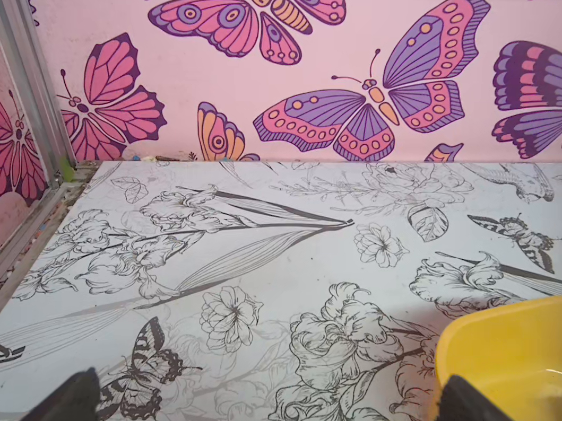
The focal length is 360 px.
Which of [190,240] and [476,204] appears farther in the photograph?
[476,204]

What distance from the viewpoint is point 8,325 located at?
1.033 feet

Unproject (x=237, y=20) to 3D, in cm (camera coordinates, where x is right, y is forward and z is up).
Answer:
(-5.6, 45.0, 23.1)

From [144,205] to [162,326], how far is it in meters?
0.176

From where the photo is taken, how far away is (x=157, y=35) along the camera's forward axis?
0.464m

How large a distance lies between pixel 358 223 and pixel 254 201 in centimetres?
13.1

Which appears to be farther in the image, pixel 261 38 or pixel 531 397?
pixel 261 38

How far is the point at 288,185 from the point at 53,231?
289 millimetres

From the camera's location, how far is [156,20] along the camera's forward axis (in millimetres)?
453

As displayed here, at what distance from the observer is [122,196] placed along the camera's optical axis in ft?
1.508

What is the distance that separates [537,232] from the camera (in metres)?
0.411

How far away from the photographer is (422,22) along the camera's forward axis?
0.450 metres

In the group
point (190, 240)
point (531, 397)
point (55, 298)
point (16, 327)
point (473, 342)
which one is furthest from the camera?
point (190, 240)

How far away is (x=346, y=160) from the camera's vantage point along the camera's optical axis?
0.554 m

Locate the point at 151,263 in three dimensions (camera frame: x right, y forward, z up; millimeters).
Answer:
(-134, 371, -50)

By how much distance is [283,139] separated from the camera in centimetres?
53.6

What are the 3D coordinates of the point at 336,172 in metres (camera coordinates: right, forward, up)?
(0.077, 0.500, 0.051)

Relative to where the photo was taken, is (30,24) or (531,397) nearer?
(531,397)

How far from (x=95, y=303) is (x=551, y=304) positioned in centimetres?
37.2

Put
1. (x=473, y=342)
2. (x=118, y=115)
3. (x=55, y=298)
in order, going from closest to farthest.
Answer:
(x=473, y=342), (x=55, y=298), (x=118, y=115)

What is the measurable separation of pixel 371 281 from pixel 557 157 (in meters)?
0.429

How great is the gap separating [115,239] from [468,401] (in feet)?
1.271

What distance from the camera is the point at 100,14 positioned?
45.1 cm
